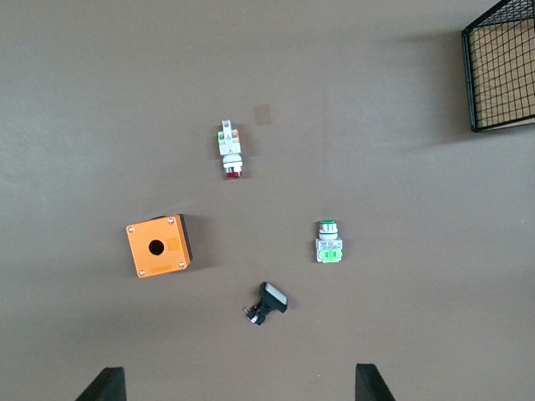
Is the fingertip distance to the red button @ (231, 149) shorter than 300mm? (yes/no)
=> No.
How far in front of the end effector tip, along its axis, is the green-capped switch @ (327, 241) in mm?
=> ~434mm.
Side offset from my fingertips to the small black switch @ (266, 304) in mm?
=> Right: 9mm.
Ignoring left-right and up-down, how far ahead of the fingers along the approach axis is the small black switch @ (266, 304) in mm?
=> ~435mm.
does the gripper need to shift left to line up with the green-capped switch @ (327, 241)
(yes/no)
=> No.
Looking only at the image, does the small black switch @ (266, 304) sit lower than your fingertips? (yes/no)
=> No.
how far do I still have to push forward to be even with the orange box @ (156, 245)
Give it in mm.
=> ~393mm.
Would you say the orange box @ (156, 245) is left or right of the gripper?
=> Left.
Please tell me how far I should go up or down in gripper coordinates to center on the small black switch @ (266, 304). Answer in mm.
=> Down: 95mm.
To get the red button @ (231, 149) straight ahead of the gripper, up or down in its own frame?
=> Up.
